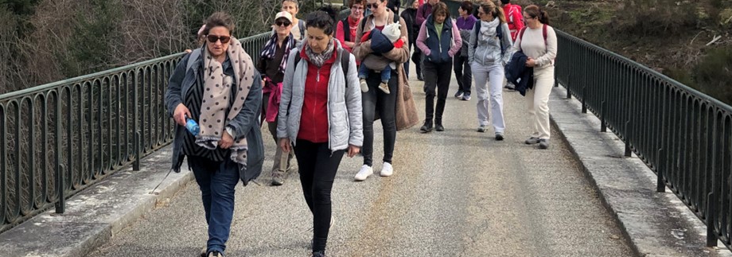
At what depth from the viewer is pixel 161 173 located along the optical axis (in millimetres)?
9428

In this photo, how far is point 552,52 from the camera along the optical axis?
479 inches

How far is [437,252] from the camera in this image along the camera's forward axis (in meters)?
7.11

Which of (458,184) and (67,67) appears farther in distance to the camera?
(67,67)

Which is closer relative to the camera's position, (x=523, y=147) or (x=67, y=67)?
(x=523, y=147)

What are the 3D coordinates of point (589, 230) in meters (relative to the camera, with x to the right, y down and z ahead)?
(1.63, 0.74, 7.88)

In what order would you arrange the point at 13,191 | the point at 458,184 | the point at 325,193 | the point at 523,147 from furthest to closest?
the point at 523,147
the point at 458,184
the point at 13,191
the point at 325,193

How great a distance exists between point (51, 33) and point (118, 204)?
115ft

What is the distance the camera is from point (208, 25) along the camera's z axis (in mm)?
6472

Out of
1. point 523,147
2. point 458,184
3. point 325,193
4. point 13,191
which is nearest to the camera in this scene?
point 325,193

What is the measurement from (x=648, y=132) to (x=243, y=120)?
15.8 ft

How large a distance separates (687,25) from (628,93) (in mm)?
22452

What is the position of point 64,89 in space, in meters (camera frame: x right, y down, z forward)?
(-2.26, -0.29, 8.03)

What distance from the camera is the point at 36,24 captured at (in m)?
42.6

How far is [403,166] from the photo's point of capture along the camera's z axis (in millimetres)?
10746

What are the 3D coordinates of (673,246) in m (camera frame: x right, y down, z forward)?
(1.98, 0.76, 6.98)

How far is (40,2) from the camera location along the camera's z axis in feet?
147

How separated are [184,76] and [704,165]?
3639 mm

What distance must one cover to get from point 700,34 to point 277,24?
2496cm

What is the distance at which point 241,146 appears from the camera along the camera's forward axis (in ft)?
21.8

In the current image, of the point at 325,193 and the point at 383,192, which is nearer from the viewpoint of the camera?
the point at 325,193

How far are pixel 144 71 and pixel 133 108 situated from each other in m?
0.38

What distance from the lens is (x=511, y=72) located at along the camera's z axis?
12204 mm
